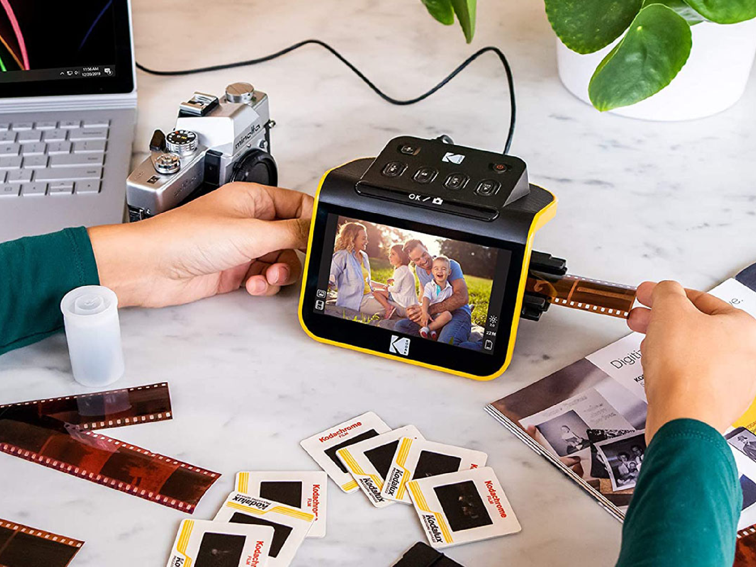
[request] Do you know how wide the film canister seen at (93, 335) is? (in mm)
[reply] My estimate is 28 mm.
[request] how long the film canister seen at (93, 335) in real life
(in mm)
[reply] Roughly 52 mm at its longest.
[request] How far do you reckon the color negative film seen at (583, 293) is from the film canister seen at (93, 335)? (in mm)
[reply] Somewhere around 263 mm.
